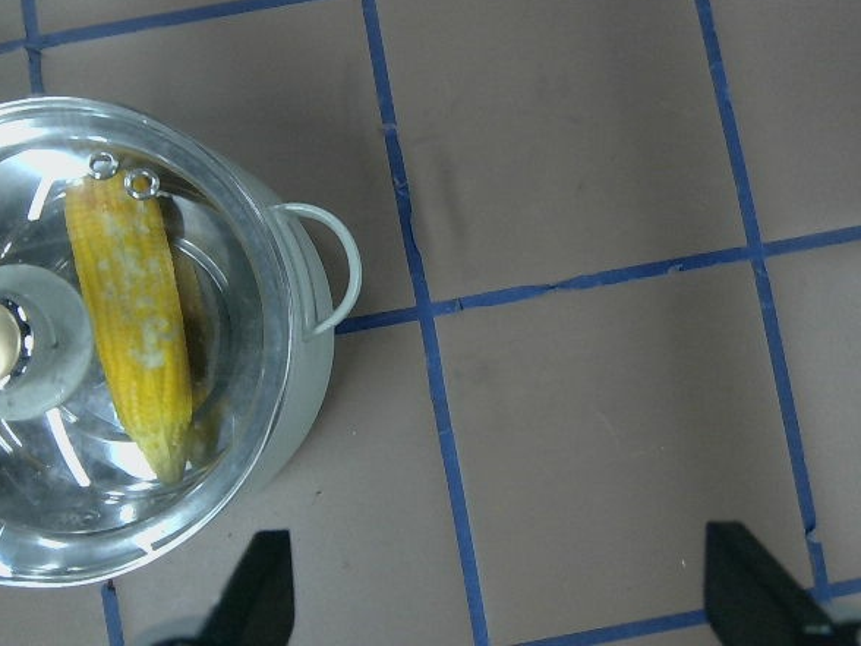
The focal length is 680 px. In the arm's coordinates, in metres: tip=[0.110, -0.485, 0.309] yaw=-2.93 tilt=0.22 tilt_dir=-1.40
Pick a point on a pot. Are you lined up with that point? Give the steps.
Pot: at (75, 507)
Where the gripper would land: (460, 425)
Gap right in the image ≈ -0.217 m
Gap up in the image ≈ -0.033 m
Image right, in the arm's axes = (cos(yaw), sin(yaw)) = (cos(-2.93), sin(-2.93)) = (-0.978, -0.210)
Image up, in the arm's axes = (-sin(yaw), cos(yaw)) = (0.210, -0.978)
Move = gap right × image right + gap up × image up = -0.217 × (-0.978, -0.210) + (-0.033) × (0.210, -0.978) = (0.205, 0.078) m
New position = tip + move = (0.110, -0.485) + (0.205, 0.078) = (0.315, -0.407) m
Distance to move = √(0.205² + 0.078²) = 0.219 m
Lined up (within 0.02 m)? 0.219 ≥ 0.02, so no
